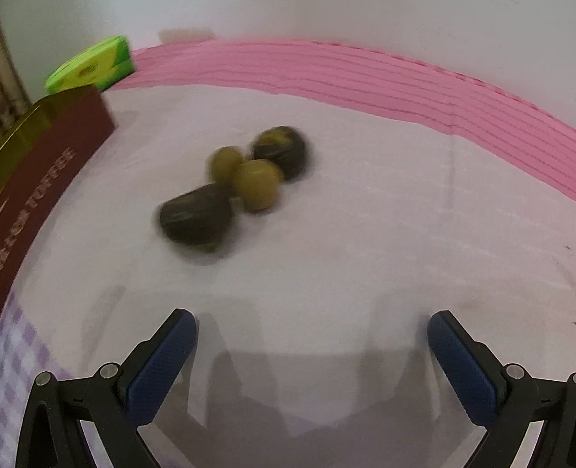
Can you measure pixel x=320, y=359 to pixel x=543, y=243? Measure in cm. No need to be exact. 16
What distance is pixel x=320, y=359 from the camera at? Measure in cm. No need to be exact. 10
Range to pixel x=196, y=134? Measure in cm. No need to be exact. 19
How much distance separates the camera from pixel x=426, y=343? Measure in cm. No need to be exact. 10
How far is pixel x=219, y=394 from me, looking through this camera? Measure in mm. 98
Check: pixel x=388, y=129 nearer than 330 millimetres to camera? Yes
